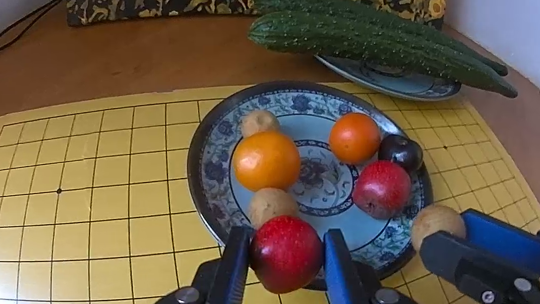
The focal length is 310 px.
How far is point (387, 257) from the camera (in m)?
0.152
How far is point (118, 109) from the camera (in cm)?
19.9
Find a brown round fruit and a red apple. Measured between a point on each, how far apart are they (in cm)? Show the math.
Brown round fruit: pixel (269, 203), depth ≈ 14.3 cm
Red apple: pixel (286, 259), depth ≈ 10.8 cm
Offset across the image ≈ 1.7 cm
Depth offset = 14.3 - 10.8 = 3.5 cm
Straight-line distance = sqrt(offset across the image^2 + depth offset^2) = sqrt(1.7^2 + 3.5^2) = 3.9 cm
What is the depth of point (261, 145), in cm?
15.6
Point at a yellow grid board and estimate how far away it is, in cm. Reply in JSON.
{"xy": [75, 212], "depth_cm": 14.6}
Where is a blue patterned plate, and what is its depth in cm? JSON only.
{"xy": [409, 80], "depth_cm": 28.4}
